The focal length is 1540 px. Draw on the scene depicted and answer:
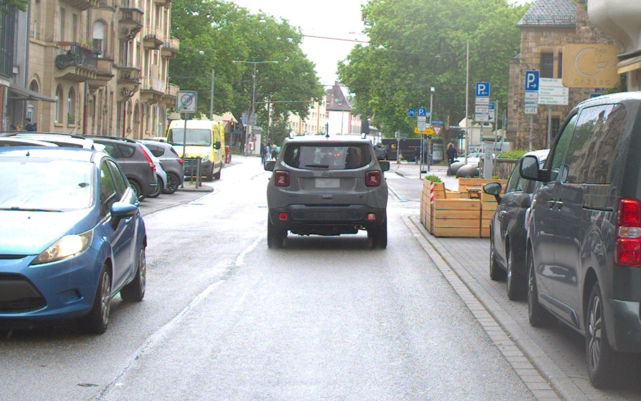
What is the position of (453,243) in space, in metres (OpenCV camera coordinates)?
(2.09, 0.67, 24.11)

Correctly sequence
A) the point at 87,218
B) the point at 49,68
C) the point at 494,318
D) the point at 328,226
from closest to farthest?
1. the point at 87,218
2. the point at 494,318
3. the point at 328,226
4. the point at 49,68

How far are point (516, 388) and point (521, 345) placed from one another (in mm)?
2338

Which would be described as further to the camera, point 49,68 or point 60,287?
point 49,68

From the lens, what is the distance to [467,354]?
1117 cm

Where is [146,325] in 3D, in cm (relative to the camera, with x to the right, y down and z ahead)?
(-144, 102, 1275)

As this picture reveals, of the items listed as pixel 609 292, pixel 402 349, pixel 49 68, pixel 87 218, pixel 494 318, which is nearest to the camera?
pixel 609 292

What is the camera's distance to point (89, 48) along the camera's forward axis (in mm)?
75010

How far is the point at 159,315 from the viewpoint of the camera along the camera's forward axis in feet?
44.2

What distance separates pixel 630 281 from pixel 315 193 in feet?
42.8

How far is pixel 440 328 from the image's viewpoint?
12.8 meters

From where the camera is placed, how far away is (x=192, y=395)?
950 centimetres

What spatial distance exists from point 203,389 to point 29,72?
5997 cm

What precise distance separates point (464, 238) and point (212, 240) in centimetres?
422

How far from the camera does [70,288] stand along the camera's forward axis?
1164cm

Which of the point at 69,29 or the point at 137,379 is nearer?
the point at 137,379

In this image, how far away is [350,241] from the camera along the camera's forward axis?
21951 millimetres

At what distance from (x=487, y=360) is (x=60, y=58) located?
63.2 metres

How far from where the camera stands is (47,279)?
11.6m

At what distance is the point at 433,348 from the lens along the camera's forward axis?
38.7 feet

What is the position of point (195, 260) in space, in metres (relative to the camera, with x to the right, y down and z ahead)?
(-1.64, 0.78, 20.34)

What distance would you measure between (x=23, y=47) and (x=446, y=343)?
51.6 meters

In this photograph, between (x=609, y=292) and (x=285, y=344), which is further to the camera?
(x=285, y=344)
